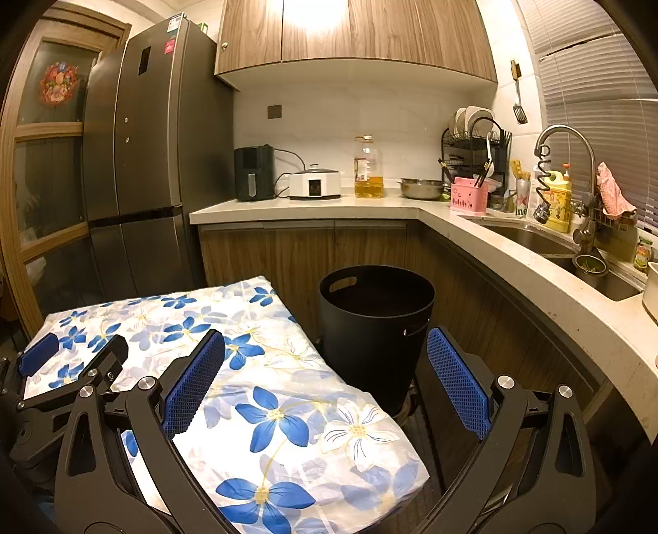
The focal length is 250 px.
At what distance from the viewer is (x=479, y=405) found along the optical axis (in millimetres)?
65

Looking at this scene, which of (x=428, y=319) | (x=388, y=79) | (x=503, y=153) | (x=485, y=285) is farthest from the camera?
(x=388, y=79)

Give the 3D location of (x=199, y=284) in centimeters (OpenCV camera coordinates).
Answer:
(-59.4, 10.9, 106.9)

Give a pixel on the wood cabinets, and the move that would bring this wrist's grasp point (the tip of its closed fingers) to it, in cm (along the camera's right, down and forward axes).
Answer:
(304, 254), offset (-8.8, -6.5, 90.6)

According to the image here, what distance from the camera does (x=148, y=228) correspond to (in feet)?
2.897

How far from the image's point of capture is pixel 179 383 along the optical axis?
0.237 feet

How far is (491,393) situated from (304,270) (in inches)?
39.54

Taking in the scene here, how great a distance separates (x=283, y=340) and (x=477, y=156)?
4.142 feet

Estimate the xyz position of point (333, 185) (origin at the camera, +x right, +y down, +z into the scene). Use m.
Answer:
(0.037, -0.376, 1.205)

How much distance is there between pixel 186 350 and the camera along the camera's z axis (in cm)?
36.8

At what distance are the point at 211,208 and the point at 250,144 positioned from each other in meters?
0.589

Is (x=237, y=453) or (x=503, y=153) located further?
(x=503, y=153)

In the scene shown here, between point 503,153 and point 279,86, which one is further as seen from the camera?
point 279,86

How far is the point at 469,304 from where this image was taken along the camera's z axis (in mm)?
566

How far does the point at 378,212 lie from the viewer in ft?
3.105

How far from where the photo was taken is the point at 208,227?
39.87 inches

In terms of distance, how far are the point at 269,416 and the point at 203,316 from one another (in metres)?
0.307

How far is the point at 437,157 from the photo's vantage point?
4.465 feet
